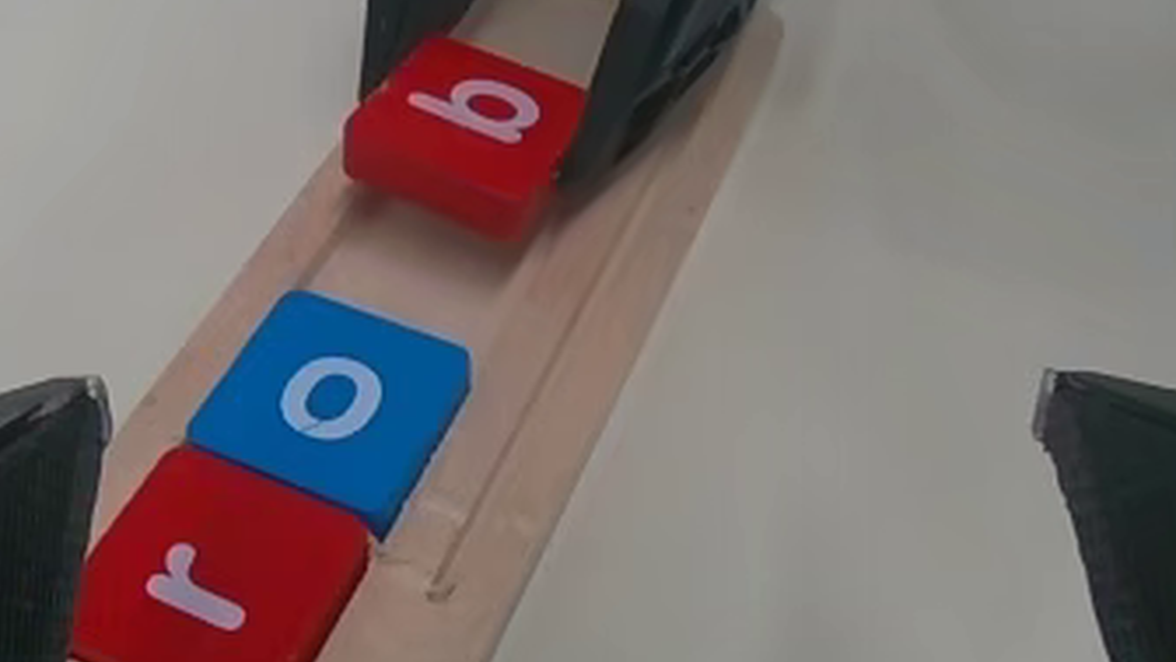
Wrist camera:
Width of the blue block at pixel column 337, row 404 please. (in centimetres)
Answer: 3.2 centimetres
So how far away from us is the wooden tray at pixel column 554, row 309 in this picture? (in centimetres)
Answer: 20.7 centimetres
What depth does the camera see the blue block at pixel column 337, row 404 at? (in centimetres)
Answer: 18.9 centimetres
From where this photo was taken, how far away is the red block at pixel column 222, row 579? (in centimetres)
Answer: 17.2 centimetres
